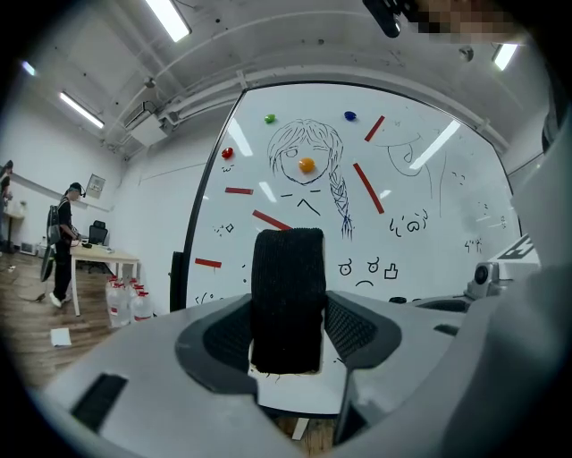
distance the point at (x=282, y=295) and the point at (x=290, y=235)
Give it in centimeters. 3.9 centimeters
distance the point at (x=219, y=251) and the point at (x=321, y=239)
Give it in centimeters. 20.6 centimeters
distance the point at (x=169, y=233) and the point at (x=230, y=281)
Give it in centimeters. 175.3 centimeters
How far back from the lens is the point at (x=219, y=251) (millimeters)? 232 millimeters
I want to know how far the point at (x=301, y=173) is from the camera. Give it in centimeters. 24.0 centimeters
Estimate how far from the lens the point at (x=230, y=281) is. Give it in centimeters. 21.8 centimeters
